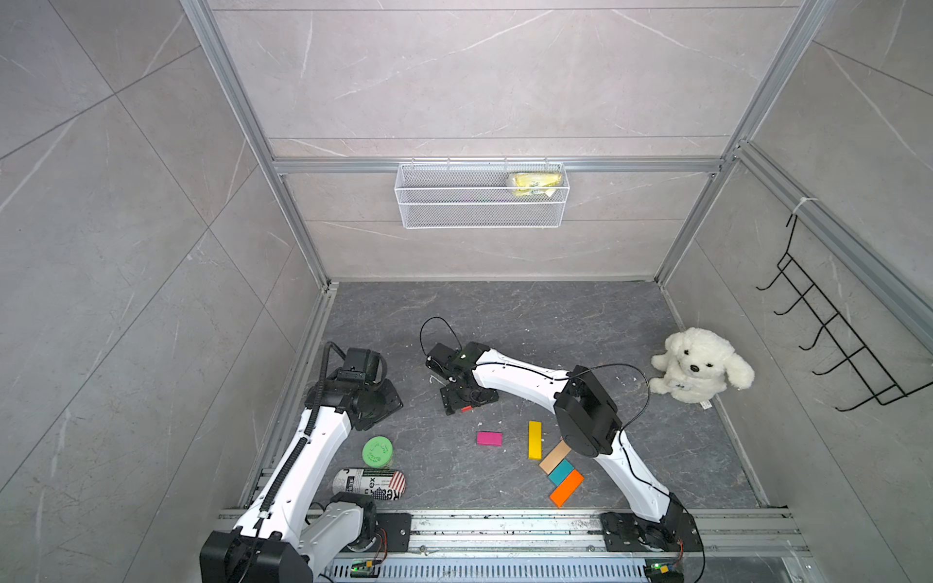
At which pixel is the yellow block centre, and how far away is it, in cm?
(534, 443), 86.1 cm
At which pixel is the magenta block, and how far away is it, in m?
(489, 439), 0.881 m
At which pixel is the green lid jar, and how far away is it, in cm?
(377, 452), 81.8 cm
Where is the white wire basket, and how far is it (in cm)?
(508, 197), 90.8 cm
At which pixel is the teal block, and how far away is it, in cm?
(561, 472), 82.1 cm
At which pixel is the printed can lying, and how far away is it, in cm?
(381, 484), 78.2 cm
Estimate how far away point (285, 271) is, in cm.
103.1
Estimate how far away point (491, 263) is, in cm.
122.3
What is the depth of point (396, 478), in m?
0.792
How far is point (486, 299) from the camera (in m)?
1.181
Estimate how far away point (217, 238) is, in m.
0.766
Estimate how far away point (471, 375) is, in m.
0.675
